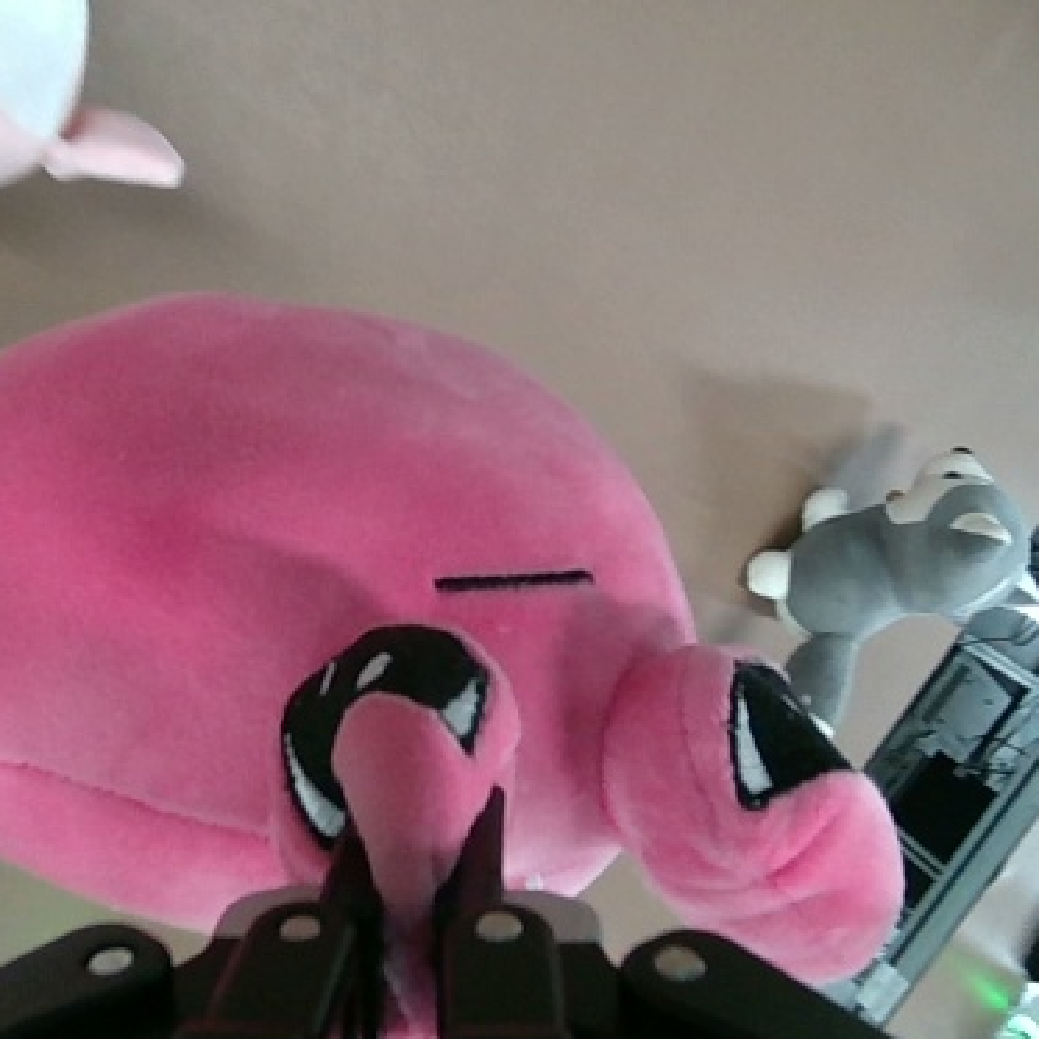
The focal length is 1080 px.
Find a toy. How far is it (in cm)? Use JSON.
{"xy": [945, 550], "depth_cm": 79.3}
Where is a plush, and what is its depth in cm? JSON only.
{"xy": [215, 580], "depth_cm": 18.3}
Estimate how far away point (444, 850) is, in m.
0.134
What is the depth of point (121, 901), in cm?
17.9
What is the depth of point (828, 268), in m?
0.767
